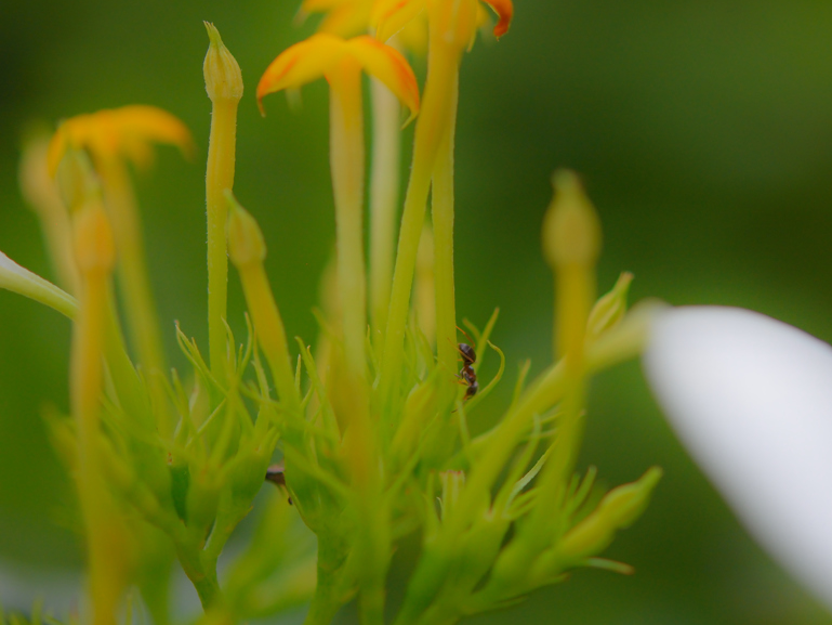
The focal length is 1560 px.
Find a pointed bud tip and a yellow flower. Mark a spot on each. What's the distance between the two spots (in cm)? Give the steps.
Pointed bud tip: at (570, 224), depth ≈ 9.6 cm
Yellow flower: at (333, 60), depth ≈ 11.4 cm
Difference across the image ≈ 2.2 cm
Depth difference = 11.4 - 9.6 = 1.8 cm
Straight-line distance = √(difference across the image² + depth difference²) = √(2.2² + 1.8²) = 2.8 cm
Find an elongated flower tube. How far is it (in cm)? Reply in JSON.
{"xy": [90, 441], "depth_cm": 9.9}
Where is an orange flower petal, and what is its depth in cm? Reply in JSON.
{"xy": [301, 64], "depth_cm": 11.3}
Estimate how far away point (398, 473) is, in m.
0.117
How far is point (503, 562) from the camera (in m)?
0.109
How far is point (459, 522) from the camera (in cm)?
11.0
